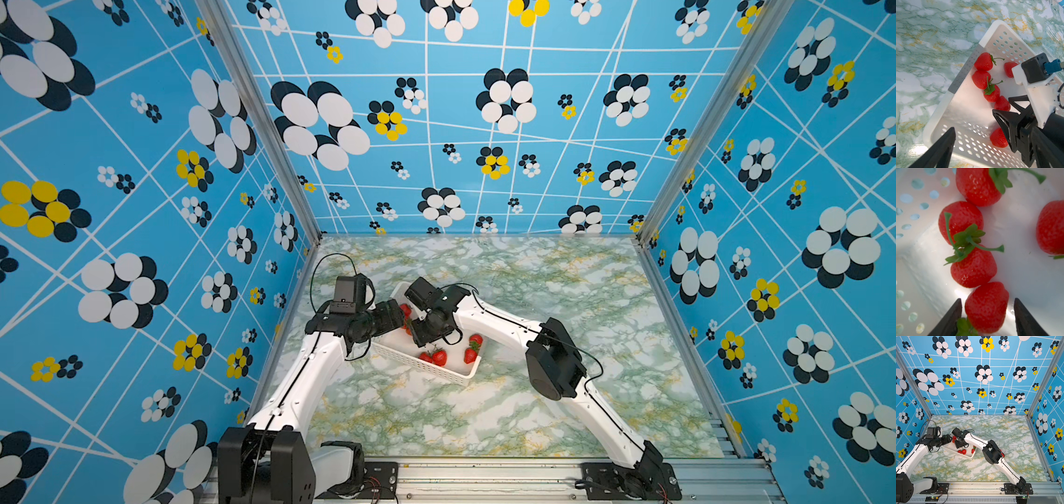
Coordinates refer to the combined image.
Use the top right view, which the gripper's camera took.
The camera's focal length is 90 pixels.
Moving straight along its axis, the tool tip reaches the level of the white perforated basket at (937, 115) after 0.025 m.
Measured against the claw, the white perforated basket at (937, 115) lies left.
